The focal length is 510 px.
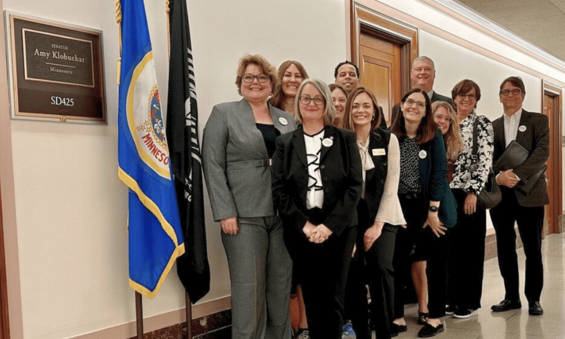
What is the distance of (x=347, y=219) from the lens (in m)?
2.38

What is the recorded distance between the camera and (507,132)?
381 cm

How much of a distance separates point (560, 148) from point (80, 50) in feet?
27.3

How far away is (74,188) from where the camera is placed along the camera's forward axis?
2359 millimetres

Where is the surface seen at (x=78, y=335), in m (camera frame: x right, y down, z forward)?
(-0.93, 0.76, 2.36)

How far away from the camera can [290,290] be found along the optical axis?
2818 mm

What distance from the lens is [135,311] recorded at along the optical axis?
2555mm

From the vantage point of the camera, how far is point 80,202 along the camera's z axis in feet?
7.82

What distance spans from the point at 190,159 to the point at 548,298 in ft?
10.1

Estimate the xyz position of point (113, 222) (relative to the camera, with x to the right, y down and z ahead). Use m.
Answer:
(-0.83, 0.26, 2.52)

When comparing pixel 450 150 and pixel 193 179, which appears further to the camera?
pixel 450 150

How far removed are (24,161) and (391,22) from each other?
3.45 meters

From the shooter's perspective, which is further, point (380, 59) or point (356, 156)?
point (380, 59)

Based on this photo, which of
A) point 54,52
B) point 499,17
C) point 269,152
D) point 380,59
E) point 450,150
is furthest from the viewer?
point 499,17

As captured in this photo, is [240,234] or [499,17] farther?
[499,17]

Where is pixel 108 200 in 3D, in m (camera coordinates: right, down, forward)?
(-0.85, 0.15, 2.50)

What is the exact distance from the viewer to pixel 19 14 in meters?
2.15

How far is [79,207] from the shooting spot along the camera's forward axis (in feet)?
7.80

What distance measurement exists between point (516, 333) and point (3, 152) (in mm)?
2968

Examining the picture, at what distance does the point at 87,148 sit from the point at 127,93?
0.33 metres

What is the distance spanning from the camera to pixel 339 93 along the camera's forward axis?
305 centimetres

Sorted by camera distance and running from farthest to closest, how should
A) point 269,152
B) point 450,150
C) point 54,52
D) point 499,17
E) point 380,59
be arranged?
1. point 499,17
2. point 380,59
3. point 450,150
4. point 269,152
5. point 54,52

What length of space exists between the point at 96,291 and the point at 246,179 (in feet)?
2.92
